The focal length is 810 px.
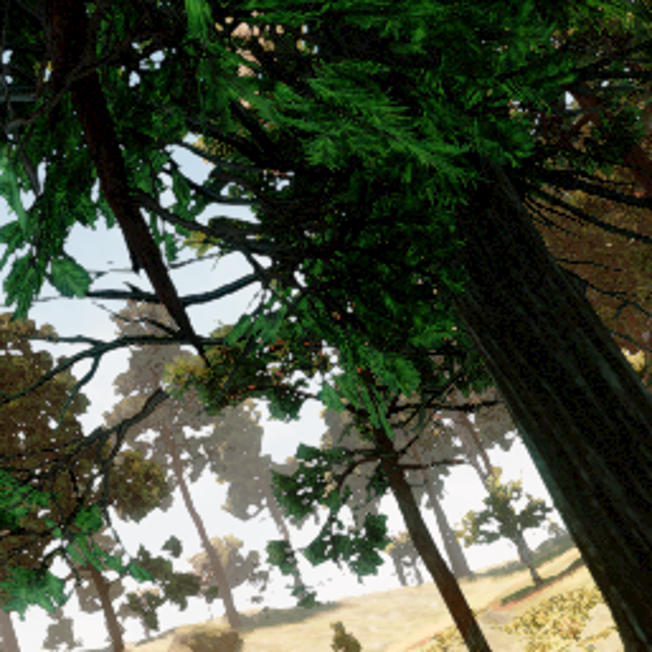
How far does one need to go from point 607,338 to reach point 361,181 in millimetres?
5359

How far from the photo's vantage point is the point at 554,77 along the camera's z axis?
131 inches

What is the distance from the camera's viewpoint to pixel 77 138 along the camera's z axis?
12.1 feet

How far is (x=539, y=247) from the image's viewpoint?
8.47 meters

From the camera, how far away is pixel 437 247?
11.7 ft

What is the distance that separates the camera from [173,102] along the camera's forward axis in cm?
1752

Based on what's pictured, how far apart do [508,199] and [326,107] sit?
23.9ft

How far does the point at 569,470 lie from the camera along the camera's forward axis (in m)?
7.57

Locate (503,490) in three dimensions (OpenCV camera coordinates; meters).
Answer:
(11.12, 10.28, 48.41)

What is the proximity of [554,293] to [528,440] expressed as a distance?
1522 millimetres

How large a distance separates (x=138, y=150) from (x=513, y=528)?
1856 inches

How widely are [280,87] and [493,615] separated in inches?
1481

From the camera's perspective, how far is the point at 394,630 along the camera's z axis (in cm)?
5997

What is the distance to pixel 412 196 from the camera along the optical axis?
12.9 ft

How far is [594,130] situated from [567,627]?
18928 millimetres

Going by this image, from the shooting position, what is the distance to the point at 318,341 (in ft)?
69.4

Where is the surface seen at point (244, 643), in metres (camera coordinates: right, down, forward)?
(-5.93, 24.29, 60.61)

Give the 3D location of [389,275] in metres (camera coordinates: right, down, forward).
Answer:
(0.33, -0.23, 3.93)
